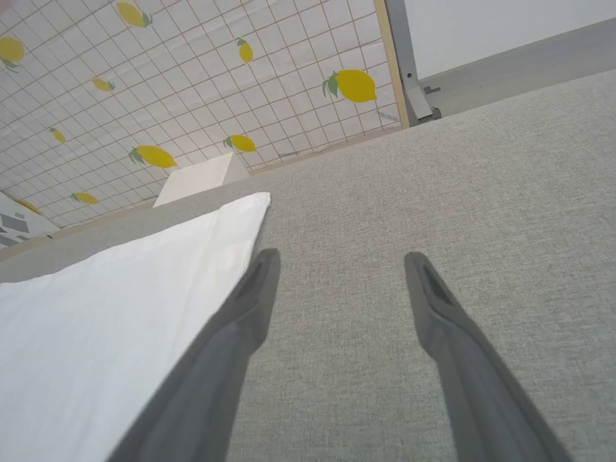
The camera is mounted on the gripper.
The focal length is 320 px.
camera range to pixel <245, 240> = 26.0 centimeters
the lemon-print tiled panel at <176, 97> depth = 76.1 centimeters
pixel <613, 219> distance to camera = 15.6 centimeters
